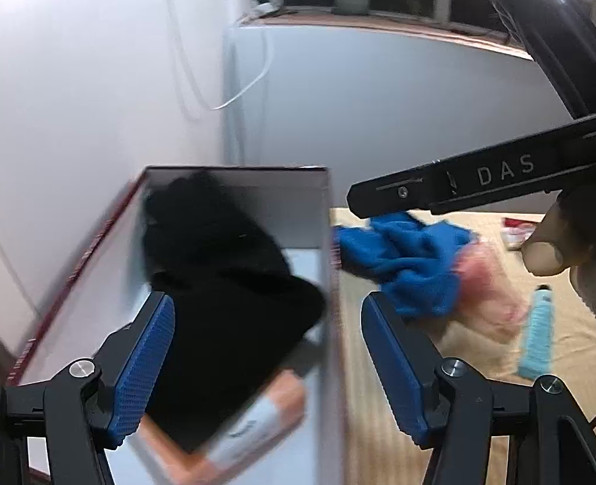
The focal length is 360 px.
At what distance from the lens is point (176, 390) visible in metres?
0.199

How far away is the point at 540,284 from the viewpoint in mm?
345

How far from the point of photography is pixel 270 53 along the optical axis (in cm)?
63.7

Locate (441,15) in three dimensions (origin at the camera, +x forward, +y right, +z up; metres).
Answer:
(1.137, 0.599, 0.880)

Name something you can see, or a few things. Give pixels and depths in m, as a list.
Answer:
- blue cloth [408, 260]: 0.322 m
- woven mat [383, 467]: 0.214 m
- light blue tube [539, 336]: 0.279 m
- pink packet [490, 289]: 0.290 m
- dark-red-rimmed box [71, 287]: 0.214 m
- black knit glove [205, 225]: 0.324 m

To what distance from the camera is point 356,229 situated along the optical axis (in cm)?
37.5

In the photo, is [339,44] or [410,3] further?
[410,3]

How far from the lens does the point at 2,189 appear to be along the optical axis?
158 millimetres

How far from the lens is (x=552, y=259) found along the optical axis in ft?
0.431

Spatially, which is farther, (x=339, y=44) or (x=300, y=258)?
(x=339, y=44)

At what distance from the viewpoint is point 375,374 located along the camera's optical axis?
278mm

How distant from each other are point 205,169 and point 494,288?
0.970ft

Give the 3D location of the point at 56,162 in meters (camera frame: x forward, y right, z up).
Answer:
(0.209, -0.172, 0.053)

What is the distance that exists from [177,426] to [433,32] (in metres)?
0.864

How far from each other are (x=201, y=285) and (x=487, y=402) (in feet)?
0.759

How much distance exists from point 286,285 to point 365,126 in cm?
55.4

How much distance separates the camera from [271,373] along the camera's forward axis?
22.8cm

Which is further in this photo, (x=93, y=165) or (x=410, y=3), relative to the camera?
(x=410, y=3)
